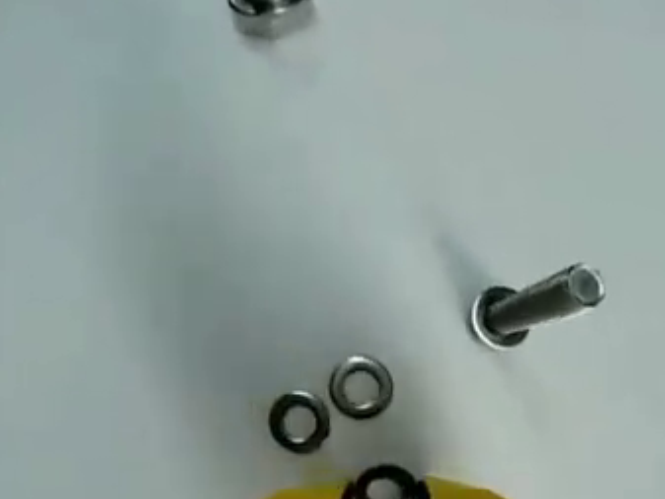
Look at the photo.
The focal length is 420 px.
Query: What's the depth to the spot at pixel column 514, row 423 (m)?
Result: 0.112
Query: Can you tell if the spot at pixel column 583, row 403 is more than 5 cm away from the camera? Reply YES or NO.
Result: YES
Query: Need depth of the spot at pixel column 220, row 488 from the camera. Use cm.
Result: 11.5
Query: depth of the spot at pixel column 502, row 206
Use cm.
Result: 13.2
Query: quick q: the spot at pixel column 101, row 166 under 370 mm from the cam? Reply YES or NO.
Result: YES
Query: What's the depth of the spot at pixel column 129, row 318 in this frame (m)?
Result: 0.133
